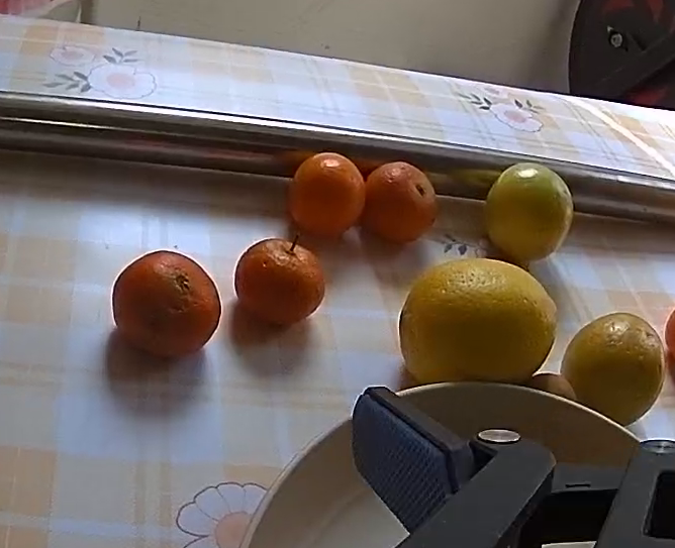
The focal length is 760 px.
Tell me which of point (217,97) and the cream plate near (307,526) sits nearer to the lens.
The cream plate near (307,526).
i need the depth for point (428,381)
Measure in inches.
11.2 in or so.
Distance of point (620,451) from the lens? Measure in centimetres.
It's 27.7 cm away.
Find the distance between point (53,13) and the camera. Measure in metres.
Point (53,13) sits about 1.086 m away.
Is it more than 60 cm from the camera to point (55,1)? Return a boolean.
True
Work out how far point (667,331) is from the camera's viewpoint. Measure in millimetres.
Roughly 363 mm.
